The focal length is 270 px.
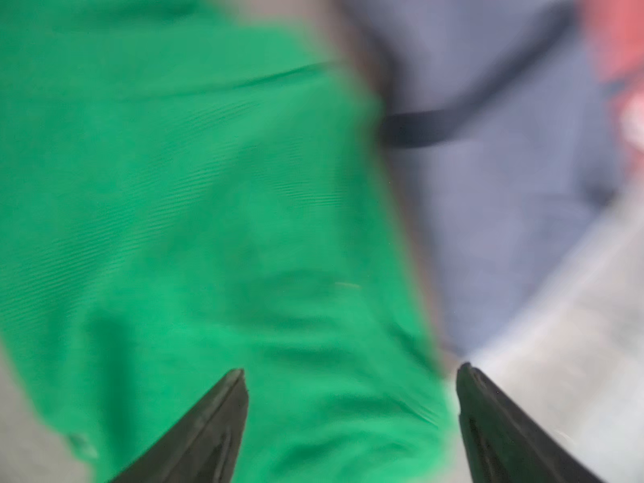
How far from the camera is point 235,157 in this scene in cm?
13.3

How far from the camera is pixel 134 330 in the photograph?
13.0 centimetres

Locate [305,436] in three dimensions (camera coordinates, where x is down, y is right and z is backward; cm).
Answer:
(10.5, -0.9, -15.9)

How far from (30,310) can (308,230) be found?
118mm

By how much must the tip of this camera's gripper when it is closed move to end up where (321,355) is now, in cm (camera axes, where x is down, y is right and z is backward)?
(1.3, -0.8, -6.4)

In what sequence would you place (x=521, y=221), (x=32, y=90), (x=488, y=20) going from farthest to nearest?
(x=521, y=221) > (x=488, y=20) > (x=32, y=90)

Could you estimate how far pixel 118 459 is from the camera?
13.5cm

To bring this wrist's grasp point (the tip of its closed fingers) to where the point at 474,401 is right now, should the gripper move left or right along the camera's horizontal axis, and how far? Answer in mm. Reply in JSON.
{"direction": "right", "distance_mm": 43}

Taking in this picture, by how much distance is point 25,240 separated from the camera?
0.114 meters

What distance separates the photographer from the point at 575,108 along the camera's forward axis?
0.177 metres

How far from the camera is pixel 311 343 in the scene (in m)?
0.158

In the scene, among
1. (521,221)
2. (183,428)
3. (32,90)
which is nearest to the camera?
(183,428)

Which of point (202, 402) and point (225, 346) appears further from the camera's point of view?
point (225, 346)

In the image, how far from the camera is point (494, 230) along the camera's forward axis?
17.1cm

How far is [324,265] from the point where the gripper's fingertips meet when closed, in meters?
0.070

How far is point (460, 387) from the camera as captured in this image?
9.6cm

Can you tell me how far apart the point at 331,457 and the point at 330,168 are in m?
0.159

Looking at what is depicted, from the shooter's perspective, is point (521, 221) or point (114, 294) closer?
point (114, 294)

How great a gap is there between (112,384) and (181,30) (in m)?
0.150

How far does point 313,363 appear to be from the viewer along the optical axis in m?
0.159

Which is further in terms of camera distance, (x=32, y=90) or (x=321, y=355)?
(x=321, y=355)

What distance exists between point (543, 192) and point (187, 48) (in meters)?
0.224

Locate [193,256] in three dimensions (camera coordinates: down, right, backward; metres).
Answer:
(0.007, -0.060, -0.133)

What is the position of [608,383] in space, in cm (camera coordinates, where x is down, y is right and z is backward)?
(14.2, 30.7, -26.5)

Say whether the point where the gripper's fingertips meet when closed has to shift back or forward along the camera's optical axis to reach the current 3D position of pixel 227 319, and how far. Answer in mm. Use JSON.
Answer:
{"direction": "forward", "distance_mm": 46}

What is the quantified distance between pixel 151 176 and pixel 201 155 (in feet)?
0.073

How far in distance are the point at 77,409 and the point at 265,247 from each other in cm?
10.3
